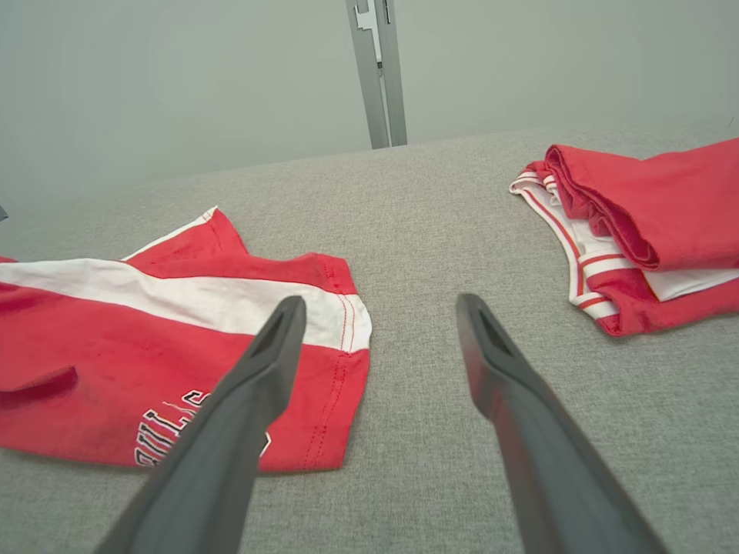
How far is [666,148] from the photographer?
0.357m

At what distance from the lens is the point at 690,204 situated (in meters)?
0.234

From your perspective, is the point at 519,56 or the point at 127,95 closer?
the point at 519,56

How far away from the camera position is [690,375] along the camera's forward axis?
18.7 centimetres

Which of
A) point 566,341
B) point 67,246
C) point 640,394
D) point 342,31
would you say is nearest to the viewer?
point 640,394

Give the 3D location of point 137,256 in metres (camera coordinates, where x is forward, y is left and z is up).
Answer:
(0.328, 0.203, 0.018)

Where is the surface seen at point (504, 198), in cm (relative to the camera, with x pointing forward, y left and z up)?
(32.1, -11.4, 6.7)

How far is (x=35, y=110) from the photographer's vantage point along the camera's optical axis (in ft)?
2.551

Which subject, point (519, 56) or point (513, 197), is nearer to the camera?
point (513, 197)

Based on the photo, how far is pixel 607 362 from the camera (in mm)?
200

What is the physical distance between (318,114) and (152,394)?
0.674 m

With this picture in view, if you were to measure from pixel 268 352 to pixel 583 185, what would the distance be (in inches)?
10.18

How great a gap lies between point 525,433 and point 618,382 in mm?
158

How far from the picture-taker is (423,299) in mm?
247

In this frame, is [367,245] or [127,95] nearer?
[367,245]

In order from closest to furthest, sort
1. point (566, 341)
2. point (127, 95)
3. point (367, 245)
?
point (566, 341), point (367, 245), point (127, 95)

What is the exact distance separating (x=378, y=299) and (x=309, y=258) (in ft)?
0.190

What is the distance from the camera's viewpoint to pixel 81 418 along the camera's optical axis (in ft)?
0.639

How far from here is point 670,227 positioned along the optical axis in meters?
0.213

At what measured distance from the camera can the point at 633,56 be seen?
25.48 inches

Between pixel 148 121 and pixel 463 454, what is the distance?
89.0 centimetres

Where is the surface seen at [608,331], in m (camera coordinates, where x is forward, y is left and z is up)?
(0.205, -0.129, -0.029)

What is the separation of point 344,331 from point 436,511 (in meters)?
0.105
